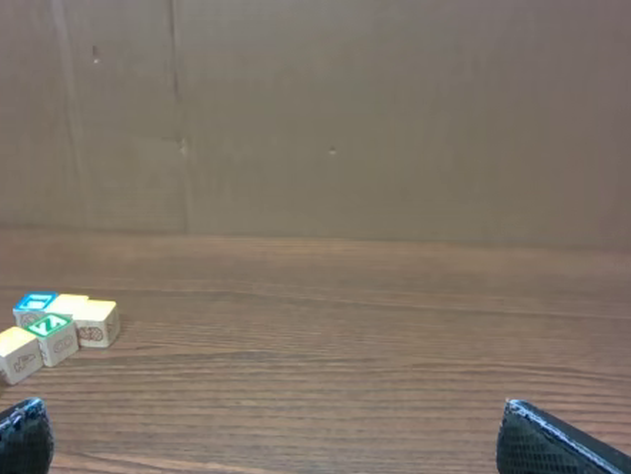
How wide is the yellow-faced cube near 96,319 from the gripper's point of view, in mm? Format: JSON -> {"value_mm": 36}
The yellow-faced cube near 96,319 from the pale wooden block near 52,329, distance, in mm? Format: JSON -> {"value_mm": 36}
